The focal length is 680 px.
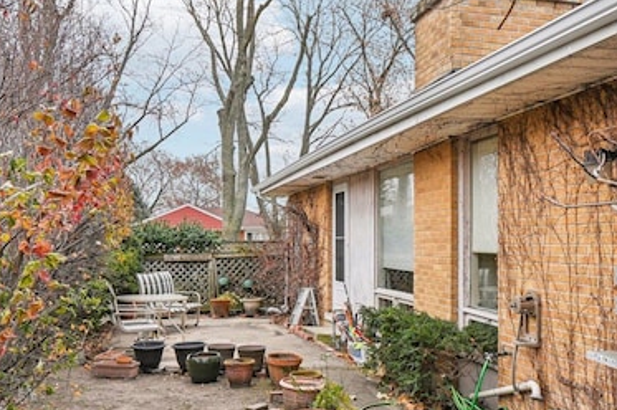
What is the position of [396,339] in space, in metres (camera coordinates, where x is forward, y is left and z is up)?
(6.53, -0.86, -1.31)

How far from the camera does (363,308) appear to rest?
27.7 ft

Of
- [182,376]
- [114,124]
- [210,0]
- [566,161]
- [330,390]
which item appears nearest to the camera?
[114,124]

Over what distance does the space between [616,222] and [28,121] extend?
446cm

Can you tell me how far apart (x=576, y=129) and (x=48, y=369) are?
409 cm

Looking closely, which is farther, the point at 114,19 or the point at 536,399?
the point at 114,19

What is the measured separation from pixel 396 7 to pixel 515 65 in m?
16.3

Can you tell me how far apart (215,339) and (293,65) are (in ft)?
49.0

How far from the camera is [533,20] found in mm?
8378

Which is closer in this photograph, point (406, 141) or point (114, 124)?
point (114, 124)

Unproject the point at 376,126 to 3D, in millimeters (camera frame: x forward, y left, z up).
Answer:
(7009, -703, 804)

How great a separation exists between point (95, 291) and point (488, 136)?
6.35m

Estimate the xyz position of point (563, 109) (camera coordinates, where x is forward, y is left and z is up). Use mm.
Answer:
(4924, -1877, 701)

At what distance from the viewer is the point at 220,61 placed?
74.0 ft

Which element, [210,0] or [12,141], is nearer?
[12,141]

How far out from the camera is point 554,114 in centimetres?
501

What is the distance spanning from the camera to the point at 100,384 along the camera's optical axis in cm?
790

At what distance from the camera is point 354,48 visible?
23232 millimetres

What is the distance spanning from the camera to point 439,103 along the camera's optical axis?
18.1 feet

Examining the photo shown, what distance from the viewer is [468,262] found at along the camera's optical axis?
260 inches

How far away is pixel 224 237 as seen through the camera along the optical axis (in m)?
20.6

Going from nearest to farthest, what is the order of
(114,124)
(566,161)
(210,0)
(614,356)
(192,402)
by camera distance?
(114,124), (614,356), (566,161), (192,402), (210,0)

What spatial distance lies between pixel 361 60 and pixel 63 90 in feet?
55.9
